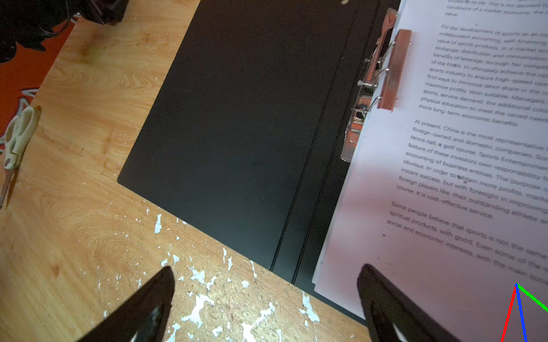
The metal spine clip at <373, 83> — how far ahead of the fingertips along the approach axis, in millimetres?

117 millimetres

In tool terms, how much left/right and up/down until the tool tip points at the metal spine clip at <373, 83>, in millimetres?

95 millimetres to the right, 72 millimetres up

